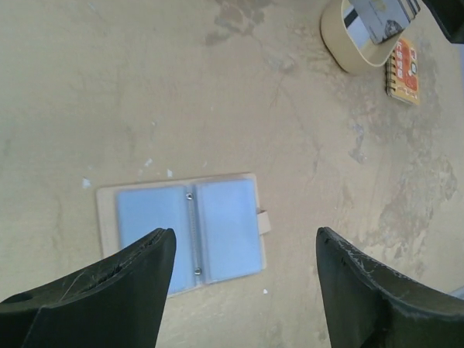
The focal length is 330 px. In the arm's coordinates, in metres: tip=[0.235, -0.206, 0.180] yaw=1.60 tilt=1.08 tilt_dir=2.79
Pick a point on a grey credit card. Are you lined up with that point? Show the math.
Grey credit card: pixel (379, 12)
Where the gripper would land, going straight down: (137, 228)
Error right in the image ≈ 0.304 m
Error up in the image ≈ 0.300 m
Image right, in the arm's axes = (cos(yaw), sin(yaw)) = (cos(1.60), sin(1.60)) = (-0.029, 1.000)
Image up, in the arm's axes = (-sin(yaw), cos(yaw)) = (-1.000, -0.029)
Move = error right * image right + error up * image up = 0.304 * (-0.029, 1.000) + 0.300 * (-1.000, -0.029) = (-0.309, 0.295) m
New position = tip + move = (0.235, -0.206) + (-0.309, 0.295) = (-0.074, 0.089) m
Length of the move = sqrt((-0.309)^2 + 0.295^2) = 0.427 m
Lined up (within 0.02 m)? 0.427 >= 0.02, so no
